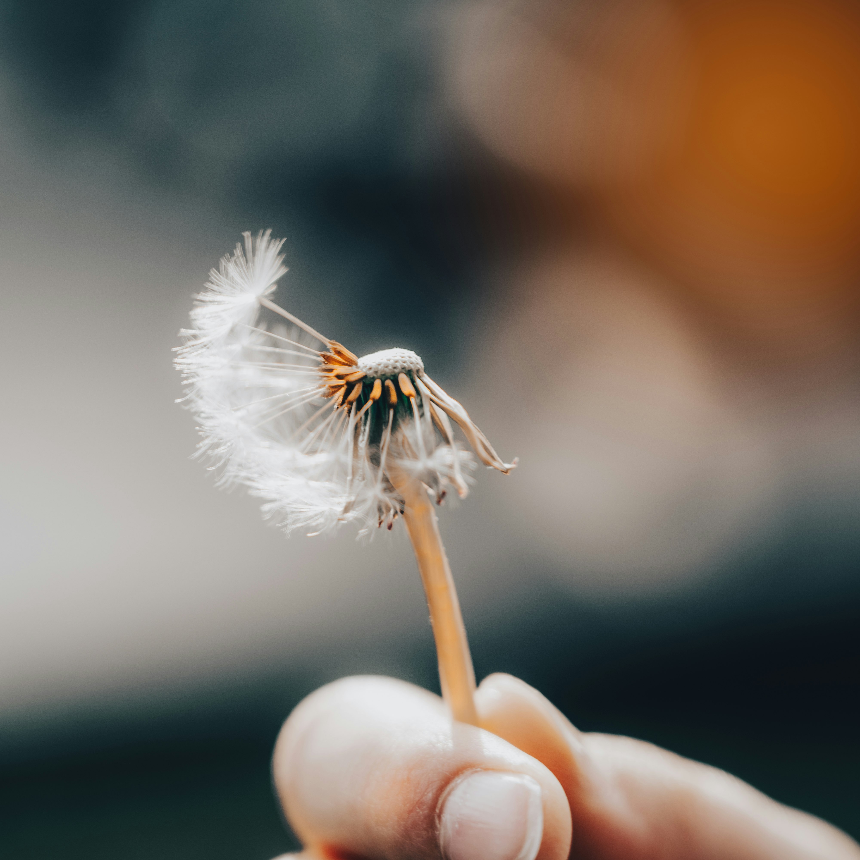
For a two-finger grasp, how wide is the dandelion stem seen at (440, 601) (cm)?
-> 0.3 cm.
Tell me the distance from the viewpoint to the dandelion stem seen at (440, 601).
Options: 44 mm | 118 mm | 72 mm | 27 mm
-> 72 mm
